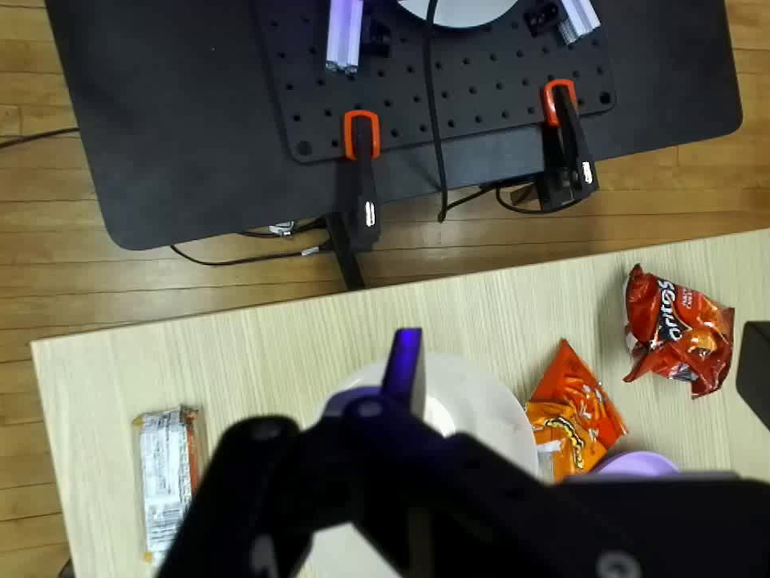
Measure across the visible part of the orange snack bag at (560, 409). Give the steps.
Actual span ≈ 9.9 cm
Endpoints: (541, 380), (595, 464)
Apparent span = √((595 − 541)² + (464 − 380)²) = 100 px
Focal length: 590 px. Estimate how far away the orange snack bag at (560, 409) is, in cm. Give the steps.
Distance = focal length × actual span ÷ apparent span = 590 × 9.9 ÷ 100 = 58.4 cm
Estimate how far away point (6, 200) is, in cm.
106.3
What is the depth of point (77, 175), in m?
1.096
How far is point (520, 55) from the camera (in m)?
0.533
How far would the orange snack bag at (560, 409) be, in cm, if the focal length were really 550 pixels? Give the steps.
Distance = focal length × actual span ÷ apparent span = 550 × 9.9 ÷ 100 = 54.5 cm
